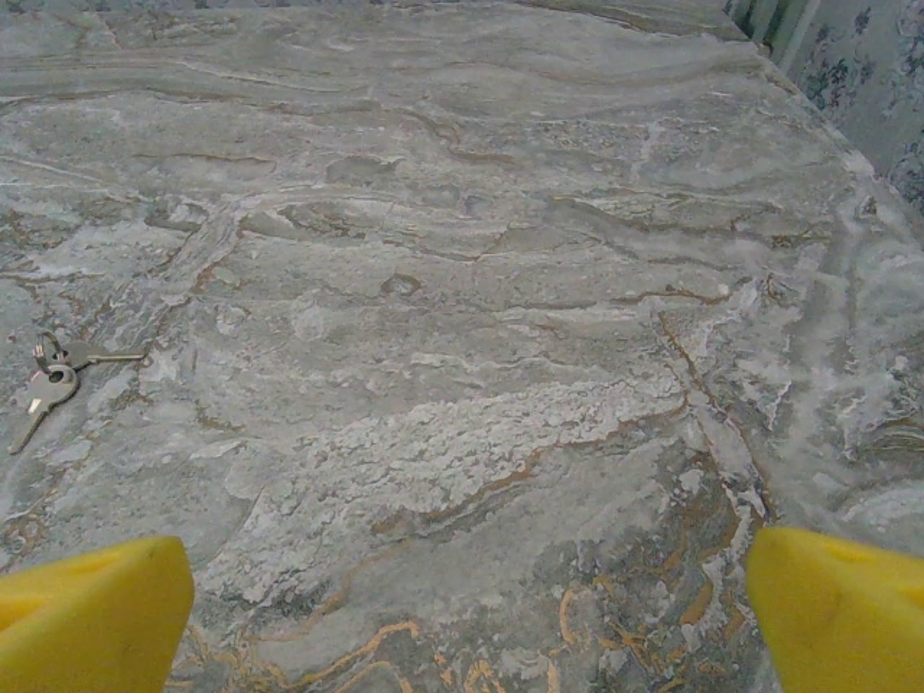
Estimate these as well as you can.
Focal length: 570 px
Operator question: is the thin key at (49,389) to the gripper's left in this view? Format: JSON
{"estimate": true}

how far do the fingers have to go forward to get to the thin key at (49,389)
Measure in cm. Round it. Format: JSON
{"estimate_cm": 9}

